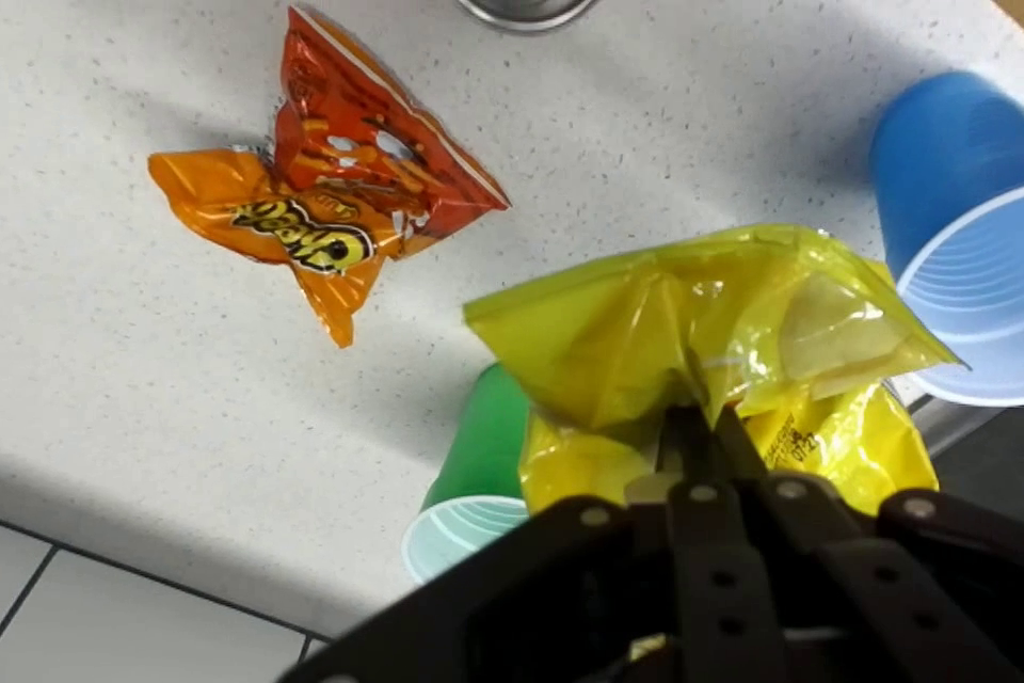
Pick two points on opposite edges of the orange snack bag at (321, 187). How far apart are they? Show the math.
Physical size ≈ 9.7 cm
Edges: (252, 259), (408, 97)
Size in the image = √((408 - 252)² + (259 - 97)²) = 225 px
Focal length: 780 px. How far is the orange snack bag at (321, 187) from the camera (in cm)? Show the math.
Distance = focal length · physical size / size in the image = 780 · 9.7 / 225 = 33.6 cm
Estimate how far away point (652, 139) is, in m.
0.348
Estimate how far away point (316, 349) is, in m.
0.444
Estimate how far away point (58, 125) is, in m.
0.363
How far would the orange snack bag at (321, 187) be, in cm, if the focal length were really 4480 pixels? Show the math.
Distance = focal length · physical size / size in the image = 4480 · 9.7 / 225 = 193.1 cm
